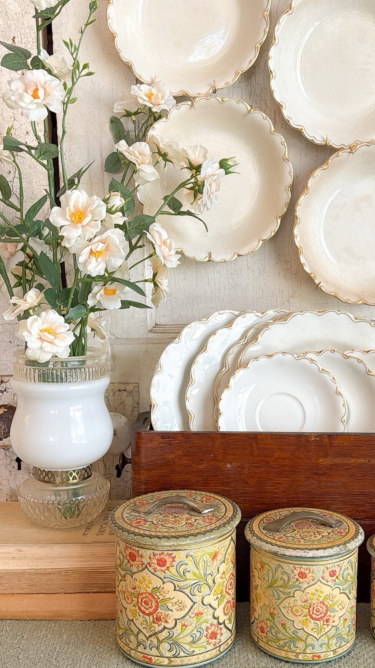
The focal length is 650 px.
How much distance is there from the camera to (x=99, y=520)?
1.06 meters

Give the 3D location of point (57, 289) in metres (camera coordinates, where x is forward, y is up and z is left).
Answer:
(0.96, 0.06, 0.19)

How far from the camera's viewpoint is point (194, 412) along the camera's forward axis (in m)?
1.06

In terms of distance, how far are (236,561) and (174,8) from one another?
3.03ft

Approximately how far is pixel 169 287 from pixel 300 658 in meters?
0.67

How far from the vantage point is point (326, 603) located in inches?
31.7

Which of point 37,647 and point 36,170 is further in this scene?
point 36,170

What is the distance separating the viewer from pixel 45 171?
1216mm

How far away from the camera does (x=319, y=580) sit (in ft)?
2.63

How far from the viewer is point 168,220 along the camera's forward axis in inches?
46.4

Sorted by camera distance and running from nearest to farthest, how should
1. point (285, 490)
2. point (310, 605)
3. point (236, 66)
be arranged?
point (310, 605) → point (285, 490) → point (236, 66)

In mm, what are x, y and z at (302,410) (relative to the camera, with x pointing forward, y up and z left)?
(1036, -122, -185)

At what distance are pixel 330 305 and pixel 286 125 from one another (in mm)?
329

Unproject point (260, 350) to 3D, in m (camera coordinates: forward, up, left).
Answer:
(1.08, -0.03, -0.12)

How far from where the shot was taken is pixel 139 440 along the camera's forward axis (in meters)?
0.97

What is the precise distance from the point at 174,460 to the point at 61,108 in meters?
0.52

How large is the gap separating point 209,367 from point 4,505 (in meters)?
0.45

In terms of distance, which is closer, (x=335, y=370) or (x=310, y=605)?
(x=310, y=605)

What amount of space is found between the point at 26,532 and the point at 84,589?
135 millimetres

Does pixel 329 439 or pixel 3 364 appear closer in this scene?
pixel 329 439

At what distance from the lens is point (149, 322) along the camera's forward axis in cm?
122

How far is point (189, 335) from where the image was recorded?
111 centimetres

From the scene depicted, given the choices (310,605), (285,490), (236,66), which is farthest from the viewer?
(236,66)
